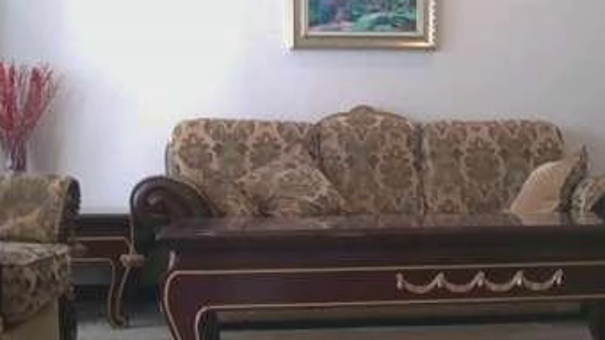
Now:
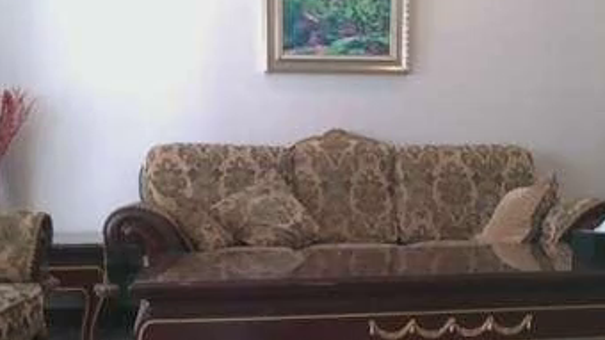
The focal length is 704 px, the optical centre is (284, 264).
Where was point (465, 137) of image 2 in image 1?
[492, 113]
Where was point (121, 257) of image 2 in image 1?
[148, 228]
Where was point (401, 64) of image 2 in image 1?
[428, 40]
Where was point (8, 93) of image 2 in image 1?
[36, 69]
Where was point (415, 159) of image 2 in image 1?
[442, 134]
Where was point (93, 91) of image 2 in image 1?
[120, 68]
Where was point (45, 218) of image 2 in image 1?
[72, 182]
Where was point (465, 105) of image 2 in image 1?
[493, 82]
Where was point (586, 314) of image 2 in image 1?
out of view
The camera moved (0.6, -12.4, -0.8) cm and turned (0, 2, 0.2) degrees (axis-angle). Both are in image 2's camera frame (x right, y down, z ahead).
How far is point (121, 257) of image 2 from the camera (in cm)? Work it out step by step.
In image 1: (148, 228)
Lens distortion: small
Without the rotation = (148, 228) rotated by (0, -2, -0.2) degrees = (122, 228)
Shift in y = 228 − 257 = -29 px
Pixels from centre = 228 − 264 = -36 px
Depth = (focal length × move down − pixels from centre × move ahead) / shift = (704 × (-12.4) − (-36) × (-0.8)) / (-29) = (-8729.6 − 28.8) / (-29) = -8758.4 / (-29) = 302.0 cm
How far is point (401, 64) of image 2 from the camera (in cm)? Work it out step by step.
In image 1: (428, 40)
Lens distortion: small
Without the rotation = (428, 40) rotated by (0, -2, -0.2) degrees = (402, 41)
Shift in y = 41 − 64 = -23 px
Pixels from centre = 41 − 264 = -223 px
Depth = (focal length × move down − pixels from centre × move ahead) / shift = (704 × (-12.4) − (-223) × (-0.8)) / (-23) = (-8729.6 − 178.4) / (-23) = -8908 / (-23) = 387.3 cm
